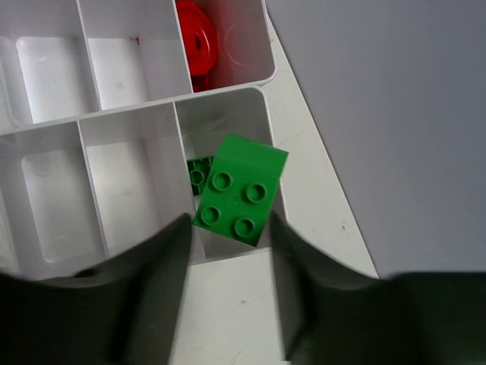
1. Does the TCP fall short of the dark green brick at column 199, row 177 after 20 centimetres along its heading?
no
2. The containers at column 130, row 117: how far in front of the fingers, along the direction the hand points? Reply in plain English.
About 6.5 centimetres along the axis.
3. Is the dark green brick at column 199, row 177 left or right of the robot hand? Reply in plain English.
Left, judging by the image.
4. Figure out whether the containers at column 130, row 117 lies left or right of the hand. Reply in plain English.
Left.
